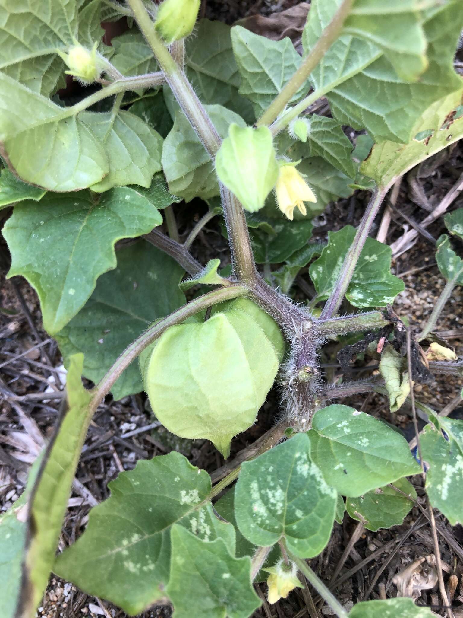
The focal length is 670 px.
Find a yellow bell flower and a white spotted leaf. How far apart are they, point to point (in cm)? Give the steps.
Yellow bell flower: pixel (292, 191), depth ≈ 14.4 cm
White spotted leaf: pixel (285, 500), depth ≈ 13.7 cm
Difference in the image plane ≈ 6.5 cm
Depth difference = 14.4 − 13.7 = 0.7 cm
Straight-line distance = √(difference in the image plane² + depth difference²) = √(6.5² + 0.7²) = 6.5 cm
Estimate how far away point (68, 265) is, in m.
0.144
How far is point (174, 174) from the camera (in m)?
0.162
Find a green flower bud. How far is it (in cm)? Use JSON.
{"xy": [82, 63], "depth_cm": 14.1}
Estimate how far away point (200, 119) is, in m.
0.150
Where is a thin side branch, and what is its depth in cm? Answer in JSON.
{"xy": [352, 255], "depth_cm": 16.5}
